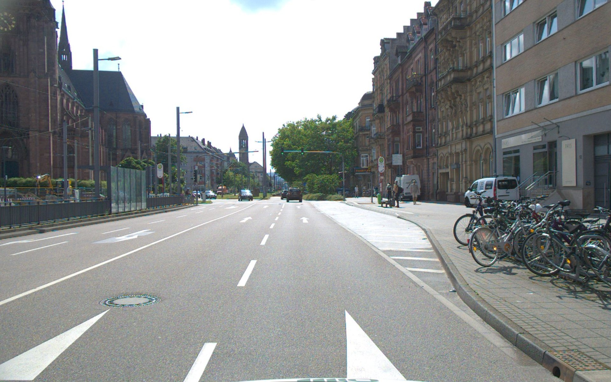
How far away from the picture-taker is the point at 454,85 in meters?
39.8

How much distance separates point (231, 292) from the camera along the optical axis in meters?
7.56

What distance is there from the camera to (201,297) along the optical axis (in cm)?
708

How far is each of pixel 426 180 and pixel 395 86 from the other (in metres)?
18.7

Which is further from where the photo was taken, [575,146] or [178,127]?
[178,127]

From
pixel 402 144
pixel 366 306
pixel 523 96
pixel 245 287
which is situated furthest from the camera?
pixel 402 144

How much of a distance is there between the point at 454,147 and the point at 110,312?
129 ft

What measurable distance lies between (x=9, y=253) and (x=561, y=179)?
24.8 metres

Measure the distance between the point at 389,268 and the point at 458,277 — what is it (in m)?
1.91

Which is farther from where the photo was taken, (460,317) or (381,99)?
(381,99)

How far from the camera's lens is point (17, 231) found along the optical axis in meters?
19.3

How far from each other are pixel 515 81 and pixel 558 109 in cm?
543

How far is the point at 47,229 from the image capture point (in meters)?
20.9

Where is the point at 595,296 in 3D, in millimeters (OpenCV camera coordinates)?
(3742, 1353, 6737)

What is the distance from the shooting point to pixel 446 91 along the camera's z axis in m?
42.5

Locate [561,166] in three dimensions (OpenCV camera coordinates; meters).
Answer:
(12.98, -1.08, 26.56)

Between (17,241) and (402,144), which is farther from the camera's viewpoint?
(402,144)

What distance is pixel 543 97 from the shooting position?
29.8 m

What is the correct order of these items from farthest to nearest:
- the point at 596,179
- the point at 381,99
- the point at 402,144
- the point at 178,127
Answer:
the point at 381,99, the point at 402,144, the point at 178,127, the point at 596,179

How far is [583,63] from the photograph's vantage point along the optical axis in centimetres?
2539

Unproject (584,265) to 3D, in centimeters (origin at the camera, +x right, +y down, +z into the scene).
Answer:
(390, 106, 732)

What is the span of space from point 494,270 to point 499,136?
2794 cm

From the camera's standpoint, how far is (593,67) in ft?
77.9
